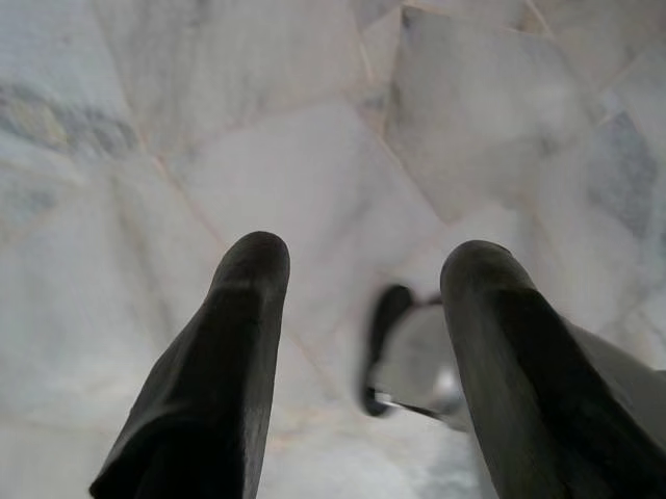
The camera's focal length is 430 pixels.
distance camera pixel (242, 127)
Use a full sentence.
The depth of pixel (242, 127) is 65.4 centimeters.
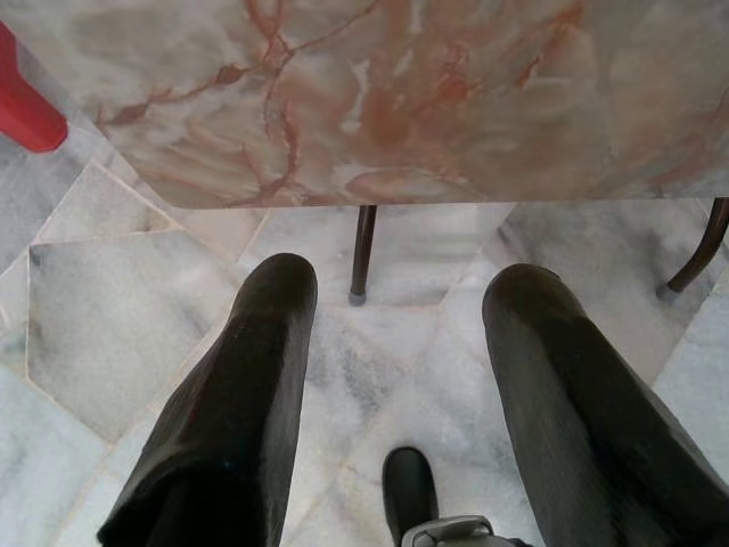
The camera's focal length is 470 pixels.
distance camera pixel (70, 76)
Use a full sentence.
The depth of pixel (70, 76) is 30.0 centimeters.
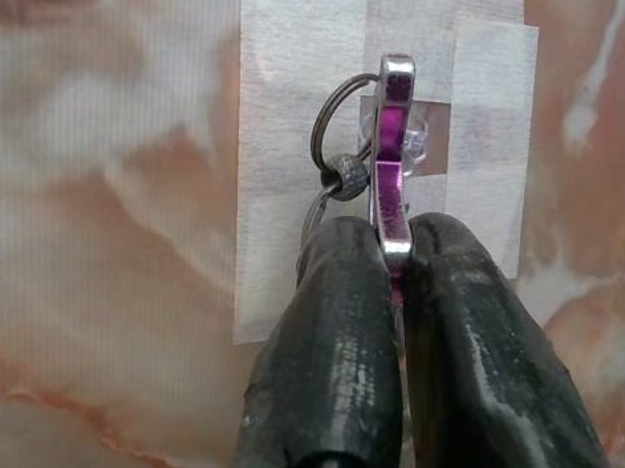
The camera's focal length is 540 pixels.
distance camera pixel (321, 276)
Use a full sentence.
The depth of pixel (321, 276) is 7.2 centimeters.
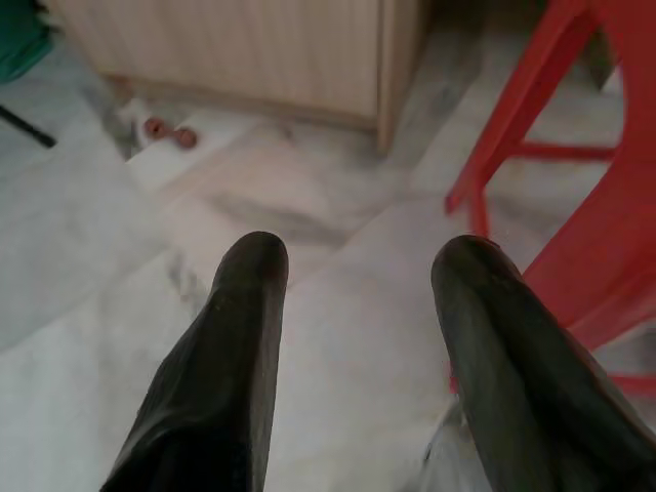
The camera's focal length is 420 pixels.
distance camera pixel (196, 140)
Use a full sentence.
The depth of pixel (196, 140) is 82.4 centimeters.
